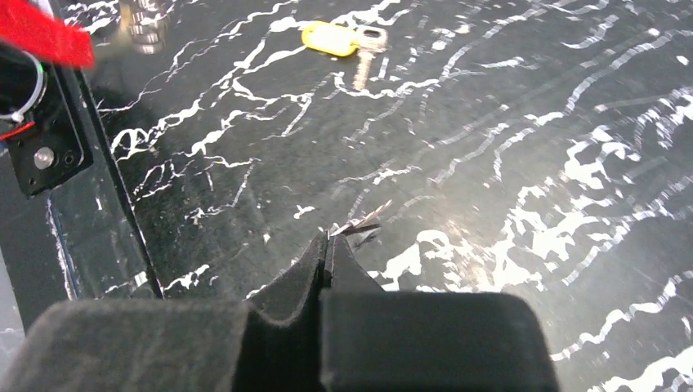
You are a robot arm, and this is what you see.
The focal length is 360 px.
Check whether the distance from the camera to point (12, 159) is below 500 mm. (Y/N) Y
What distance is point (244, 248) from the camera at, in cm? 27.2 cm
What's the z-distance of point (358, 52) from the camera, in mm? 280 mm
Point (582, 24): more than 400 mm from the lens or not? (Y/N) N
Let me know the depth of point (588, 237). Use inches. 9.1 in
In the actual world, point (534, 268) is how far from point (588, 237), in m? 0.041 m
